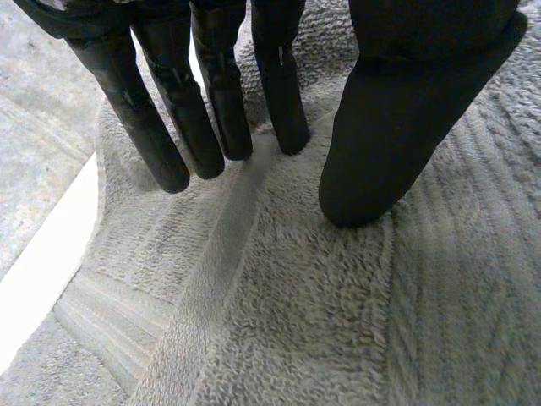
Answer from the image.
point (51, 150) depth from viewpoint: 49.6 cm
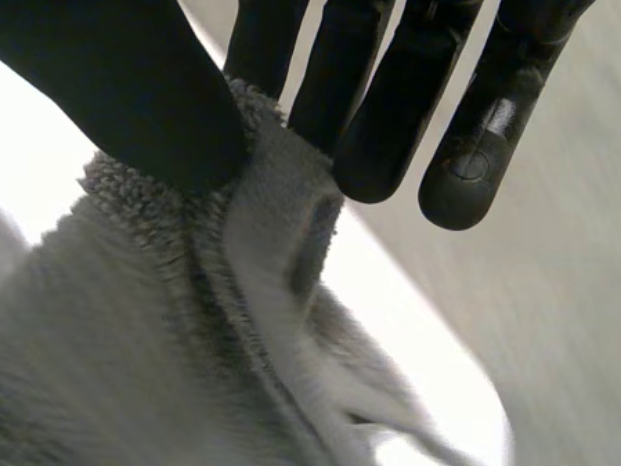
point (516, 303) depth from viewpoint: 64.3 cm
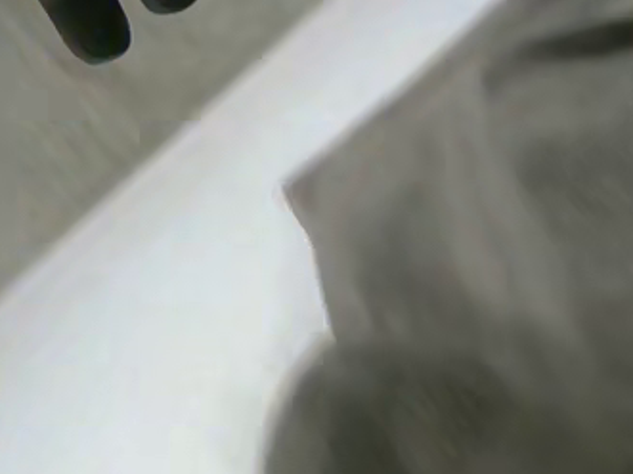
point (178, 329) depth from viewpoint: 44.4 cm
